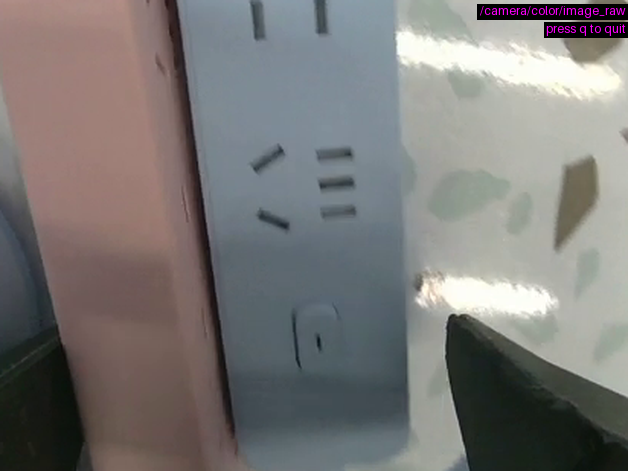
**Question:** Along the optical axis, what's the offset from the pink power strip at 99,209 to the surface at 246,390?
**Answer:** The range offset of the surface at 246,390 beyond the pink power strip at 99,209 is 3.3 cm.

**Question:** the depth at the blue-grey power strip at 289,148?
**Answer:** Relative to the camera, the blue-grey power strip at 289,148 sits at a depth of 12.6 cm.

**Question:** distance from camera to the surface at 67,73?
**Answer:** The surface at 67,73 is at a depth of 10.2 cm.

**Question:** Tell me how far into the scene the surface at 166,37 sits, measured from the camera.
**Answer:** The range from the camera to the surface at 166,37 is 11.9 cm.

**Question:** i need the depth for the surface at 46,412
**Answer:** The camera's distance to the surface at 46,412 comes out to 11.4 cm.

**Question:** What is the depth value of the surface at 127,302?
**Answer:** The distance from the camera to the surface at 127,302 is 11.4 cm.

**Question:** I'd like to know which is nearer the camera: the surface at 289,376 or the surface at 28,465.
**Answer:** Of the two, the surface at 289,376 and the surface at 28,465, the one nearest the camera is the surface at 28,465.

